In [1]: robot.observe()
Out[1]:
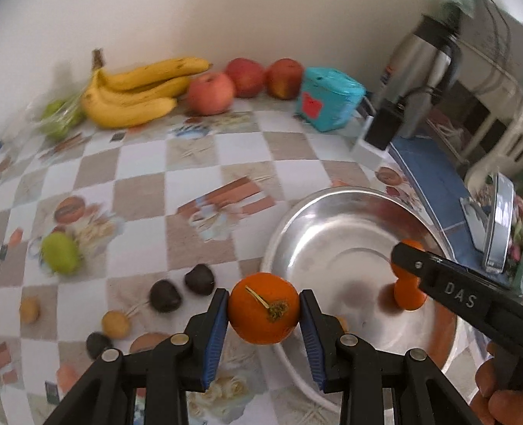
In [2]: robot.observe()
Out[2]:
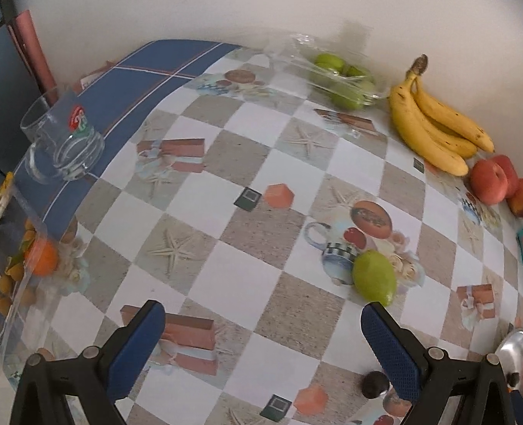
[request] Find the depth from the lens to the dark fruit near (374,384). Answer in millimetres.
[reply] ~147mm
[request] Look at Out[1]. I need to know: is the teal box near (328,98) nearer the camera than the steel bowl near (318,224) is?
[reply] no
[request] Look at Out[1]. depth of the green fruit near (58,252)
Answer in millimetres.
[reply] ~160mm
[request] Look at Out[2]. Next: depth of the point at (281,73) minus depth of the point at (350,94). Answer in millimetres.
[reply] ~71mm
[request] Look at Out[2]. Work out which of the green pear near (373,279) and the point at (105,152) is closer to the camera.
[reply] the green pear near (373,279)
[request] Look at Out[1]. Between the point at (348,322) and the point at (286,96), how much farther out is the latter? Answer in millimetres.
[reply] ~192mm
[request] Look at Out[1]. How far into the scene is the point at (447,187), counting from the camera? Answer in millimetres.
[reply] ~346mm
